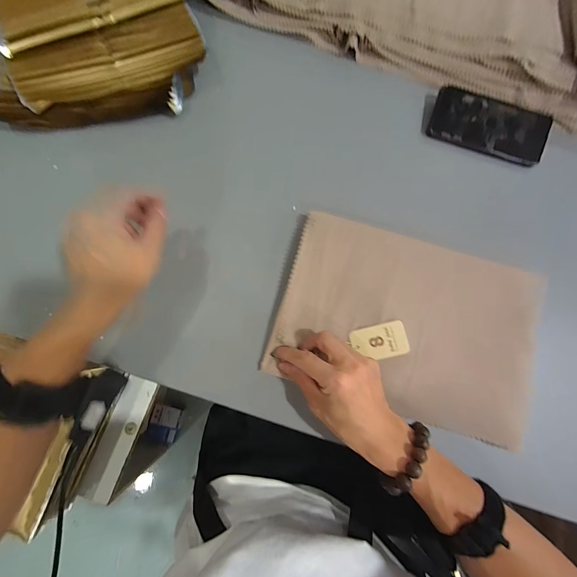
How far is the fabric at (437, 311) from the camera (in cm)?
33.5
